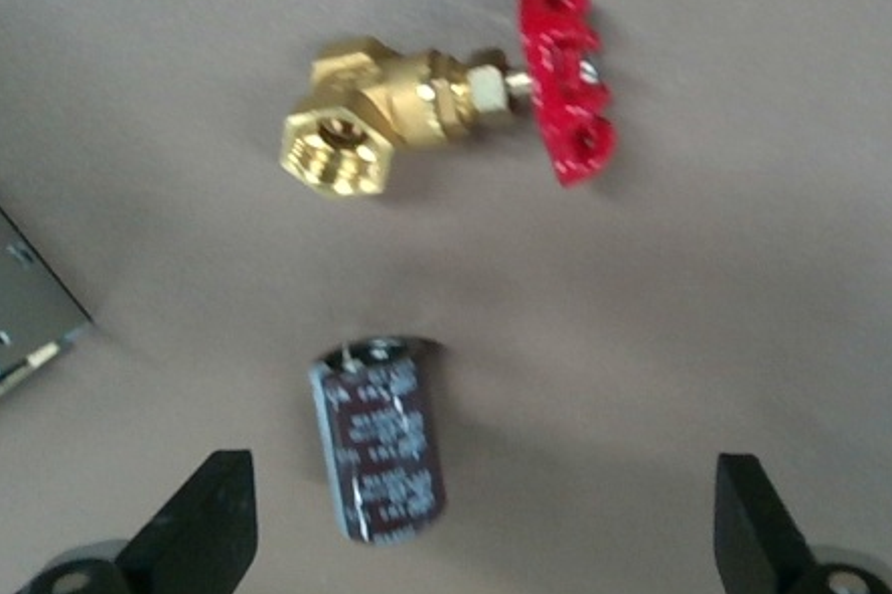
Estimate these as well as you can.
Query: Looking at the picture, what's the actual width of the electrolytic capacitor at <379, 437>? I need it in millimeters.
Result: Around 29 mm across.
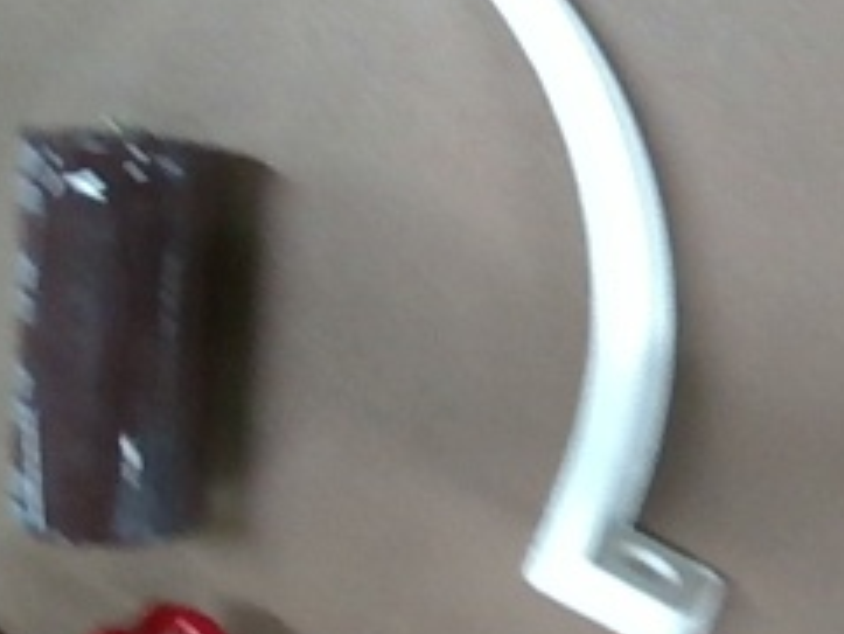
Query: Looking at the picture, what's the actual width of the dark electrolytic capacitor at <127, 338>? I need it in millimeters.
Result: Around 37 mm across.
